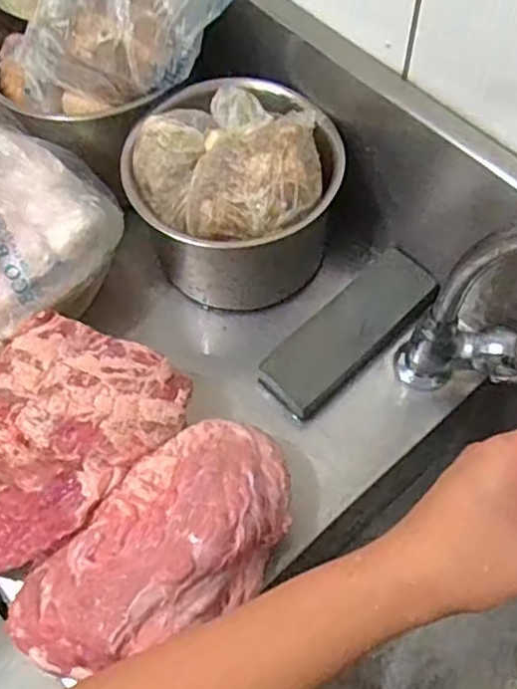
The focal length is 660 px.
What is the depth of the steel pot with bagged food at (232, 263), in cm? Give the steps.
Endpoints: (232, 77), (232, 311)
Real size: about 17.8 cm
Apparent size = 311 - 77 = 234 px
Depth = focal length * real size / apparent size = 660 * 17.8 / 234 = 50.2 cm
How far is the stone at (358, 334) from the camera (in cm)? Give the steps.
Endpoints: (274, 398), (420, 264)
Real size: about 15.1 cm
Apparent size = sqrt((420 - 274)^2 + (398 - 264)^2) = 198 px
Depth = focal length * real size / apparent size = 660 * 15.1 / 198 = 50.3 cm
